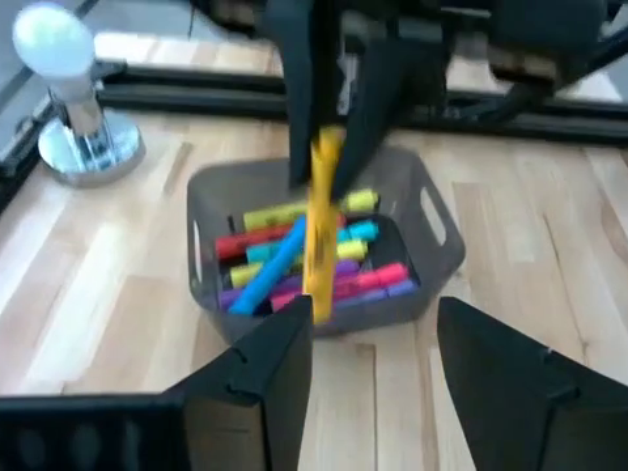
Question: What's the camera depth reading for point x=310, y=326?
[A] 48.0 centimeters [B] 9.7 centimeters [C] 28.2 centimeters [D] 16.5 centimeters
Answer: [B] 9.7 centimeters

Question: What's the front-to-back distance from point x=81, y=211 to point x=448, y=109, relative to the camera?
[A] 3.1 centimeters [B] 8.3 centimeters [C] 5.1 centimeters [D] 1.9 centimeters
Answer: [B] 8.3 centimeters

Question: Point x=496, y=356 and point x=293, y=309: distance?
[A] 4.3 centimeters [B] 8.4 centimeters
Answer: [A] 4.3 centimeters

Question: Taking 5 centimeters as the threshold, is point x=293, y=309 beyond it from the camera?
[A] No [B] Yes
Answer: [B] Yes

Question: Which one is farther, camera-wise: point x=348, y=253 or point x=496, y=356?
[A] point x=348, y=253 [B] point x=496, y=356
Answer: [A] point x=348, y=253

